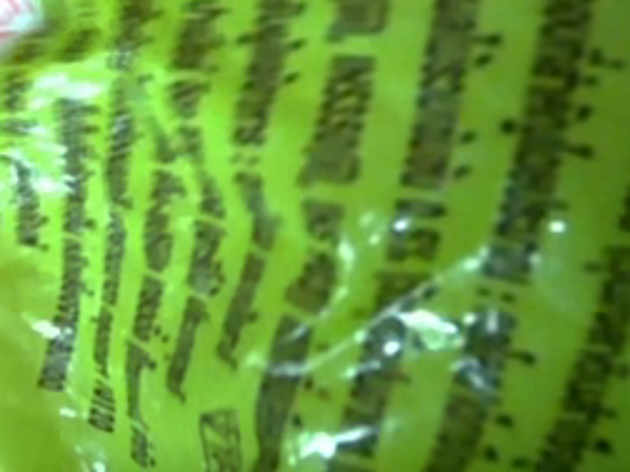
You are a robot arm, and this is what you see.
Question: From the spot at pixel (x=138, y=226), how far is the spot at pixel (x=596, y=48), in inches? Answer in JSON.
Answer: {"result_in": 1.5}

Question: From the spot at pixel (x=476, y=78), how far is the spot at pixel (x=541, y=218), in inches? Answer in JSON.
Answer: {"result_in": 0.5}

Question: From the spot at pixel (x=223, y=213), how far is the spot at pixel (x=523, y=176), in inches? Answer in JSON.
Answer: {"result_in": 0.9}

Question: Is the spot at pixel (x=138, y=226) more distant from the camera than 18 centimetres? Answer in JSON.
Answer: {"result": false}

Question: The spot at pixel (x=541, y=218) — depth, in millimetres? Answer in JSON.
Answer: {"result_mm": 65}

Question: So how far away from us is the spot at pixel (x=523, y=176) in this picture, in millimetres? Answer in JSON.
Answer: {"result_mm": 66}

